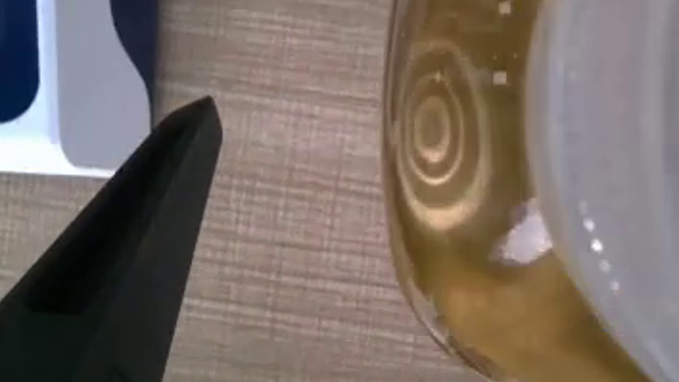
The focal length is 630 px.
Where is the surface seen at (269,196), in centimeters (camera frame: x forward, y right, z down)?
(20.6, -2.2, 0.2)

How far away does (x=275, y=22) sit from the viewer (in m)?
0.202

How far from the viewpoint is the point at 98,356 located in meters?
0.080

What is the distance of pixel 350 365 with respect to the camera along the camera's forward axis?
8.12 inches

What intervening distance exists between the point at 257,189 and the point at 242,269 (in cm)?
2.7

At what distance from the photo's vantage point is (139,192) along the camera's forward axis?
0.101 m

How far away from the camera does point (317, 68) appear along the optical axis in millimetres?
201

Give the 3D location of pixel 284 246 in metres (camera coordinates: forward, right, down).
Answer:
(0.206, -0.017, 0.018)

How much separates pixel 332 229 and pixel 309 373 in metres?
0.047

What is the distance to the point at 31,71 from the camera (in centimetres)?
15.1

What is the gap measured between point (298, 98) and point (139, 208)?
0.110m

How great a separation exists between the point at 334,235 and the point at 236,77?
6.0 centimetres

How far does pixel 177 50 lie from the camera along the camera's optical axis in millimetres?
205

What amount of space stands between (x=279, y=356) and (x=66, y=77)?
107 mm

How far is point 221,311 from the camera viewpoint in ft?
0.689

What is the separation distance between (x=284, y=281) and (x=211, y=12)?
9.0cm

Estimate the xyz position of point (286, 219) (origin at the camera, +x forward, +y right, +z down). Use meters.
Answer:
(0.205, -0.016, 0.009)

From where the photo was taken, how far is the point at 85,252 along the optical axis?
9.1 cm
